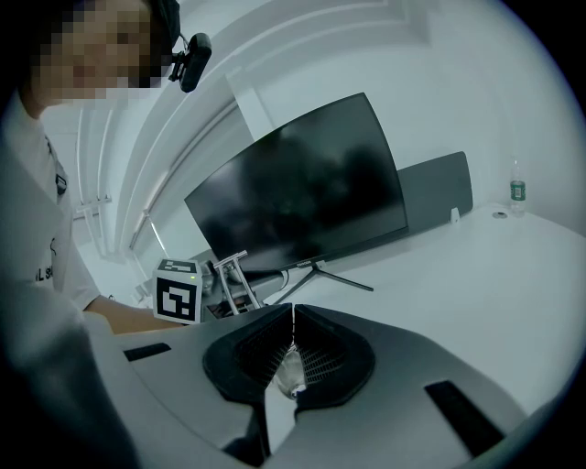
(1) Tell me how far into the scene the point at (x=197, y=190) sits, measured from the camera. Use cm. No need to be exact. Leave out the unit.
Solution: 38
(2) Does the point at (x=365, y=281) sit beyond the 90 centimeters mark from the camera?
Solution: No
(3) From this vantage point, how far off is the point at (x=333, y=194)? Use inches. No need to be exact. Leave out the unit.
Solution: 12
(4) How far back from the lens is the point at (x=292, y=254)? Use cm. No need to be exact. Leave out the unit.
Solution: 40
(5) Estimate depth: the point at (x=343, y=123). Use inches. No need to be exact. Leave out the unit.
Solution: 10
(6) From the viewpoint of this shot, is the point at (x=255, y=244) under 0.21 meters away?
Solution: No
